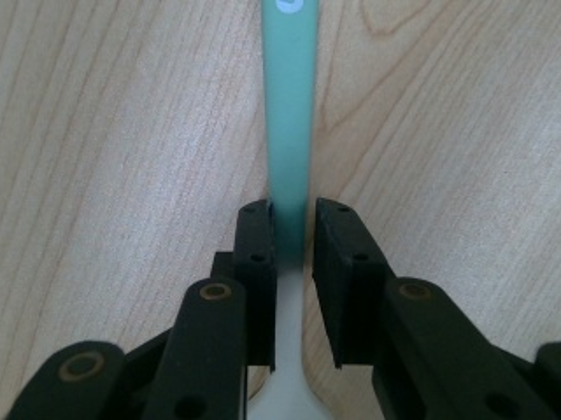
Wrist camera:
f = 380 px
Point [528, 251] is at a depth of 11.3cm.
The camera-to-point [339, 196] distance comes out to 10.9cm.
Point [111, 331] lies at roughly 11.6cm from the camera.
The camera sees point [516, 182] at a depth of 10.9cm.
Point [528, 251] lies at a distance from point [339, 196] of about 5.6cm.
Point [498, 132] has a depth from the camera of 10.7cm.
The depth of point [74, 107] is 10.5cm.
